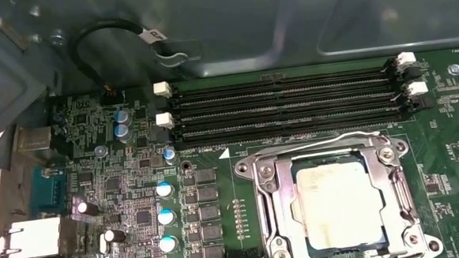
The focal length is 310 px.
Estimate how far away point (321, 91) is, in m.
0.194
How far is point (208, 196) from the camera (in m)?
0.169
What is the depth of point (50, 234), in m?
0.142
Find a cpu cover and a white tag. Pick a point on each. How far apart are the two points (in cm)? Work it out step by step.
Cpu cover: pixel (272, 209), depth ≈ 16.8 cm
White tag: pixel (155, 35), depth ≈ 16.2 cm
Gap in the image plane ≈ 11.0 cm
Depth gap = 16.8 - 16.2 = 0.6 cm
Total distance = sqrt(gap in the image plane^2 + depth gap^2) = sqrt(11.0^2 + 0.6^2) = 11.0 cm
